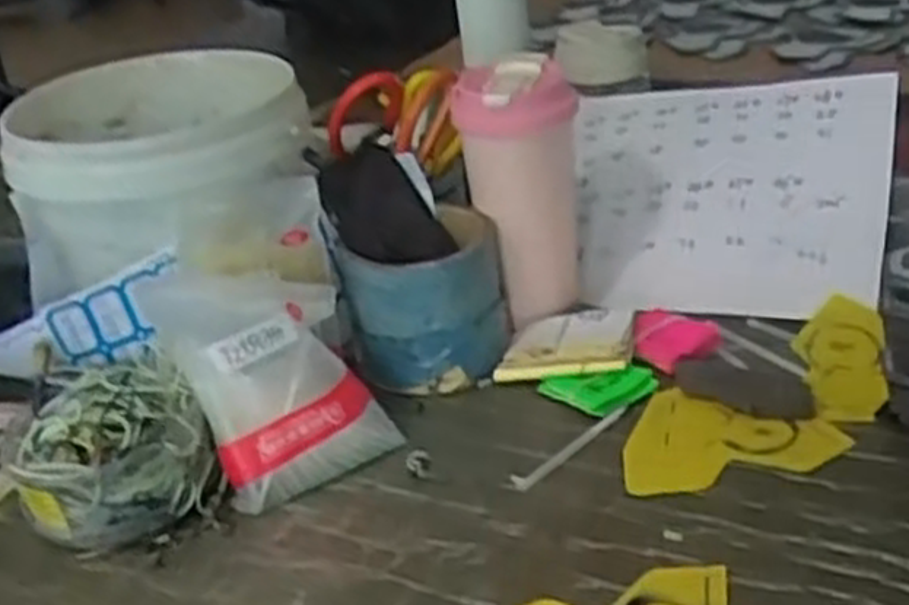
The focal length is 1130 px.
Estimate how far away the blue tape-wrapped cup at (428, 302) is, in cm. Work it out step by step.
Opposite edges: (437, 205), (465, 388)
True size ≈ 13.3 cm
Apparent size = sqrt((465 - 437)^2 + (388 - 205)^2) = 185 px
Depth = focal length * true size / apparent size = 1130 * 13.3 / 185 = 81.2 cm
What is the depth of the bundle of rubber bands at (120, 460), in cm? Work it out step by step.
Opposite edges: (18, 498), (205, 415)
True size ≈ 12.9 cm
Apparent size = sqrt((205 - 18)^2 + (498 - 415)^2) = 205 px
Depth = focal length * true size / apparent size = 1130 * 12.9 / 205 = 71.1 cm
